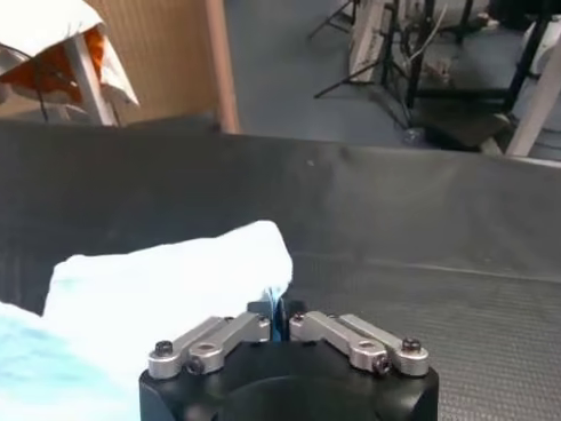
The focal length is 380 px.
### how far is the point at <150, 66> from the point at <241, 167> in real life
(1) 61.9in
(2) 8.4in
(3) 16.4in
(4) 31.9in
1

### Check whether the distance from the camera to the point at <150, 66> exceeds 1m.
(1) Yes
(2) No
1

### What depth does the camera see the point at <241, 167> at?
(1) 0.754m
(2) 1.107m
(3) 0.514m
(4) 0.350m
4

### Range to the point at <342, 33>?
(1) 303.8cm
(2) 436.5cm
1

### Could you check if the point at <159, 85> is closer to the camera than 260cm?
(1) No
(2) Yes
2

